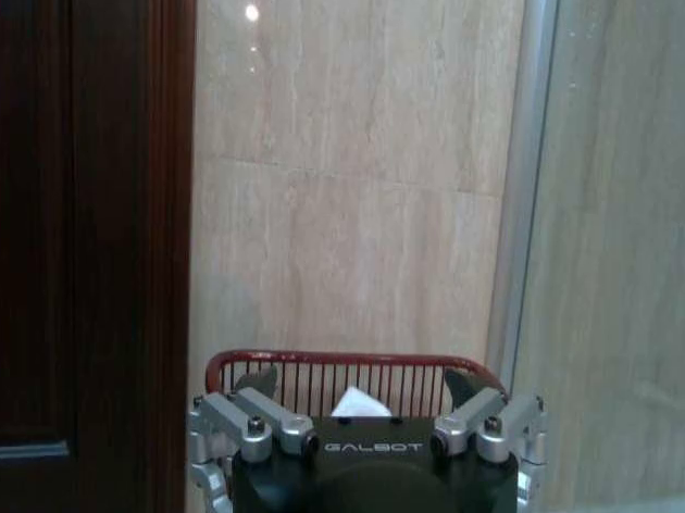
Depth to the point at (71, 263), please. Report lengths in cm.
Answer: 55.6 cm or so.
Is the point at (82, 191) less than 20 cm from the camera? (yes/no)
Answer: No.
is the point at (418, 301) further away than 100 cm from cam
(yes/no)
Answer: No.
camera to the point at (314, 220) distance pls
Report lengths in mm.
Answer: Somewhere near 536 mm.
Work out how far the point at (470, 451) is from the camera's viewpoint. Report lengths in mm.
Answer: I'd estimate 136 mm.
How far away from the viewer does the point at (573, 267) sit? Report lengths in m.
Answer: That's 0.597 m.
